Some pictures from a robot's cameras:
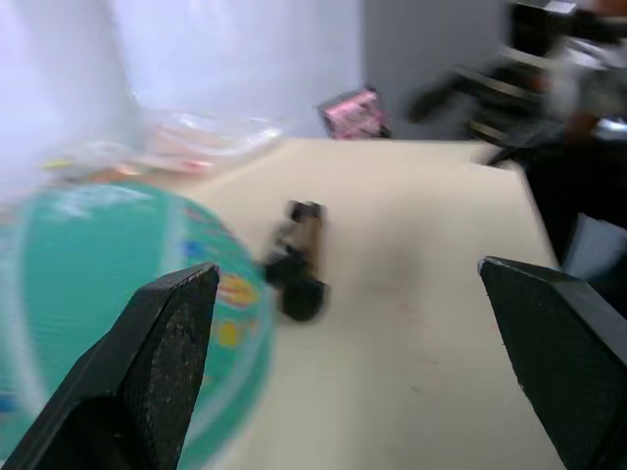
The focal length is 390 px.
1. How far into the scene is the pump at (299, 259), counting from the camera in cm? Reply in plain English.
Its depth is about 34.5 cm.
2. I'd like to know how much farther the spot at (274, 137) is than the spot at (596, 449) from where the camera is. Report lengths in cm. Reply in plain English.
The spot at (274, 137) is 64.9 cm farther back.
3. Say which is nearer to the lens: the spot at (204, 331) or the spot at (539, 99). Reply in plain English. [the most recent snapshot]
The nearer one is the spot at (204, 331).
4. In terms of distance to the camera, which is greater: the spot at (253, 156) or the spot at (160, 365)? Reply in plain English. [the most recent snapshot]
The spot at (253, 156) is further.
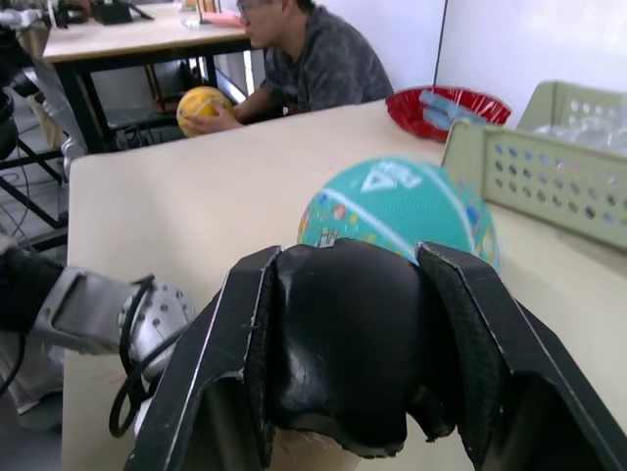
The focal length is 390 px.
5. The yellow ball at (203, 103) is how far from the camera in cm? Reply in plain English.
I'd estimate 121.5 cm.
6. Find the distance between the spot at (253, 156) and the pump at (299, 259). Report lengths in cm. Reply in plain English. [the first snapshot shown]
~37.4 cm
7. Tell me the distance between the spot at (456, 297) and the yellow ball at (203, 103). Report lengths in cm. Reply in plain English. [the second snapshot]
Straight line: 127.9 cm.
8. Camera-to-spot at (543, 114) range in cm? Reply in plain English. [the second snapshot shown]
That's 66.3 cm.
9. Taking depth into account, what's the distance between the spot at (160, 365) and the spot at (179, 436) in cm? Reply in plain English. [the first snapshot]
1.8 cm
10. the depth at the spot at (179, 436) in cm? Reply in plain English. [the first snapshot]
It's 7.4 cm away.
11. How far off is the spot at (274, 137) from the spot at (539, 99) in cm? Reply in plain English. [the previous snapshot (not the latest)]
It comes to 50.0 cm.
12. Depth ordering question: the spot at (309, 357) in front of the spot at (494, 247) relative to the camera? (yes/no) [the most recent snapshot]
yes
